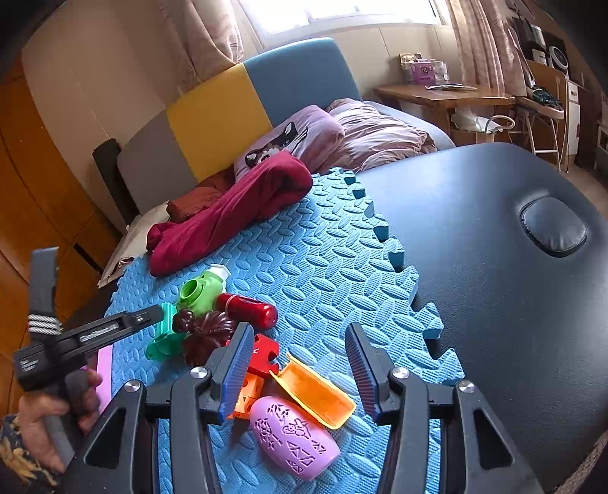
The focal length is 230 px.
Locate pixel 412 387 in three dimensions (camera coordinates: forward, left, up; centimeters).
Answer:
(6.6, -3.9, -4.2)

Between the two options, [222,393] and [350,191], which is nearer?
[222,393]

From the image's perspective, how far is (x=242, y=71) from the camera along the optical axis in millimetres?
644

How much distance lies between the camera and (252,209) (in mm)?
322

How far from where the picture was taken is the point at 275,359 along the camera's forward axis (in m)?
0.20

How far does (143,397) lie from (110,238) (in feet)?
5.33

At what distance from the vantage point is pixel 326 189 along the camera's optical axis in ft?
1.16

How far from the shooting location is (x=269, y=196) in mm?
315

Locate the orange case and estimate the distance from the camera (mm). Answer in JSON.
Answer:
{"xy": [315, 395], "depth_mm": 143}

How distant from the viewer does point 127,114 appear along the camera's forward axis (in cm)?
78.6

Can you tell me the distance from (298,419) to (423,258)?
0.629ft

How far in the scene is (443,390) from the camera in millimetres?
65

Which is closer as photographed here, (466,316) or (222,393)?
(222,393)

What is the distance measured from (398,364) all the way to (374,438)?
2.37 inches

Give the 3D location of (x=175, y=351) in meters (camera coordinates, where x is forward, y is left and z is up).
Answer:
(0.227, 0.141, -0.099)

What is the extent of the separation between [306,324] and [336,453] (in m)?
0.12

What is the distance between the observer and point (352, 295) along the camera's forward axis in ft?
0.70

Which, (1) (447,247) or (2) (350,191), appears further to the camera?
(2) (350,191)
